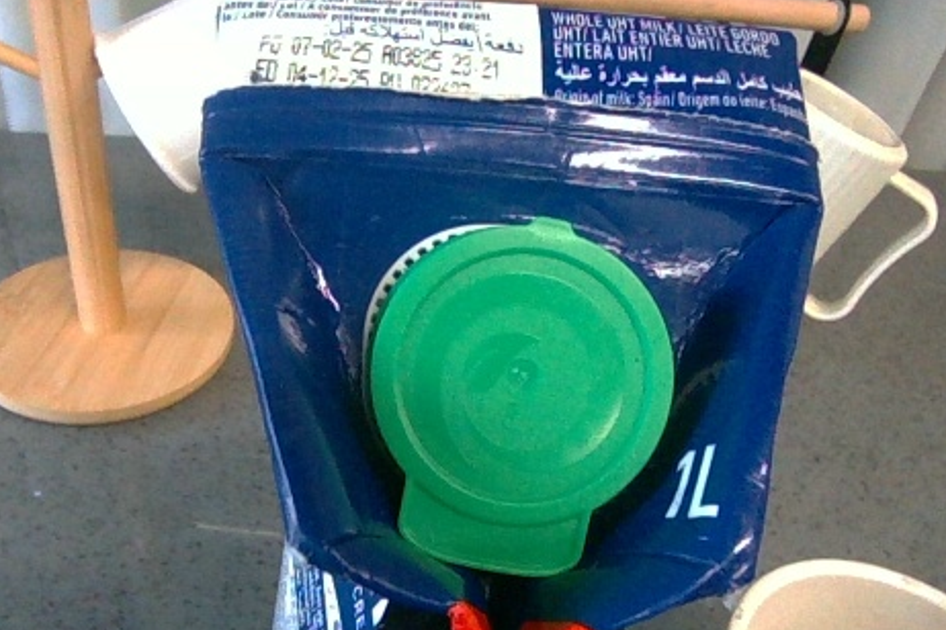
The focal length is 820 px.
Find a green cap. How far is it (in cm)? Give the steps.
Position in the image: (519, 385)
Endpoints: (487, 229), (566, 572)
Apparent size = √((566 - 487)² + (572 - 229)²) = 352 px
True size ≈ 3.4 cm
Distance = focal length × true size / apparent size = 820 × 3.4 / 352 = 7.9 cm
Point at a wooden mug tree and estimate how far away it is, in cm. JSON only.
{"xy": [93, 277], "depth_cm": 37.6}
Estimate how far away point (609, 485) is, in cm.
7.7
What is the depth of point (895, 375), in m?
0.47
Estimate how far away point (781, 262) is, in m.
0.08
